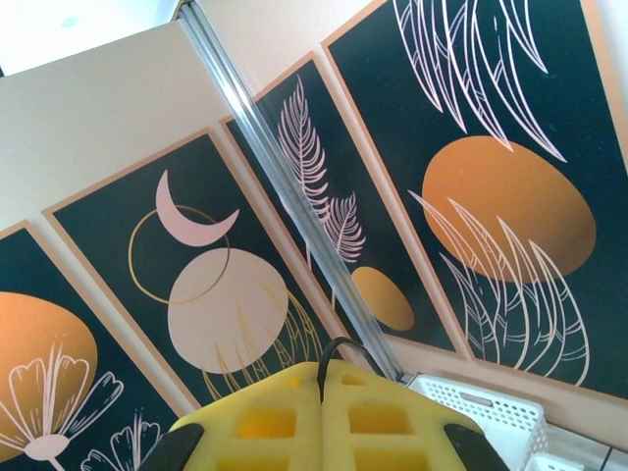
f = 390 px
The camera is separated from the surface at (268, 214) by 32.8 in.
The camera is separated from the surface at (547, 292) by 20.8 in.
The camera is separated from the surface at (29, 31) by 94.9 in.
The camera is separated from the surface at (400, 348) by 36.6 in.
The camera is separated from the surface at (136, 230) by 27.3 in.
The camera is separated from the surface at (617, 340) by 19.3 in.
